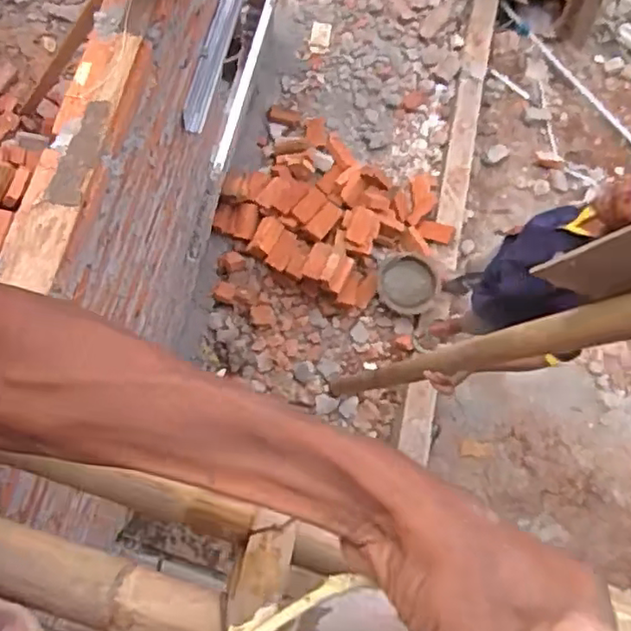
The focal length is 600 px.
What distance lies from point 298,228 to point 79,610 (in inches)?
81.54

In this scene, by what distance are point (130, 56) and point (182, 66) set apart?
270mm

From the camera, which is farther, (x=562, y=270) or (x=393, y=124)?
(x=393, y=124)

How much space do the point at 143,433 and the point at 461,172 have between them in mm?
2673

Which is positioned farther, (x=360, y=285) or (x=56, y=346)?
(x=360, y=285)

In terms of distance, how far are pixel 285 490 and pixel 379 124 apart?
268.9 centimetres

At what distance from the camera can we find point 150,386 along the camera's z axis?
0.286 m

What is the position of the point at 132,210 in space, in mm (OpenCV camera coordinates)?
(-270, -155, 845)

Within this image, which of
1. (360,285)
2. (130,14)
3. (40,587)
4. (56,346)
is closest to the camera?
(56,346)

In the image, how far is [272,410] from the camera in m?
0.295

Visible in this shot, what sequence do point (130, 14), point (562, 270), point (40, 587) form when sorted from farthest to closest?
point (562, 270)
point (130, 14)
point (40, 587)

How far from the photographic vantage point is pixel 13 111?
2365 millimetres

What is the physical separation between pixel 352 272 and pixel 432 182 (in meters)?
0.600

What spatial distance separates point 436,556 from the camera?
284 mm

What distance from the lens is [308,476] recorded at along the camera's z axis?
0.976 ft

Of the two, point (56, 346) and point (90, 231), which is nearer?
point (56, 346)

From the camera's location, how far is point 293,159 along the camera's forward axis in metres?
2.575

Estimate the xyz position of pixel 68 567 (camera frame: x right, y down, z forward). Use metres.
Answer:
(-0.204, 0.203, 0.502)

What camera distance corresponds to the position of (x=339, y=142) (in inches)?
109.86

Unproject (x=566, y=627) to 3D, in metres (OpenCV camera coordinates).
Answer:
(0.094, 0.120, 0.289)

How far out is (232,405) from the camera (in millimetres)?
292

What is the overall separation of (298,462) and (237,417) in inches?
1.34

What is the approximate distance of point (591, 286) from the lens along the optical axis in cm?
99.0
